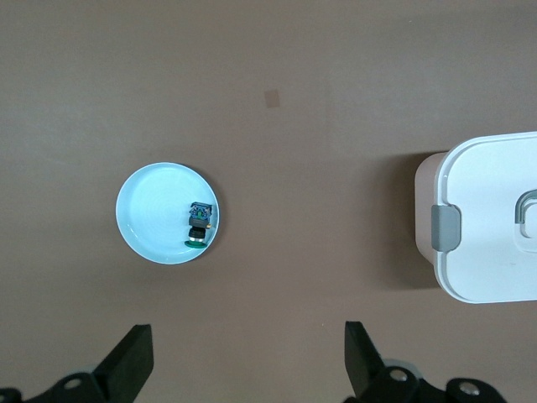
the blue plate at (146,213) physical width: 18.6cm
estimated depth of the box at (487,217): 43.9cm
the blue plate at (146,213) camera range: 59.4cm
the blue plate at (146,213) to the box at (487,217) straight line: 54.5cm
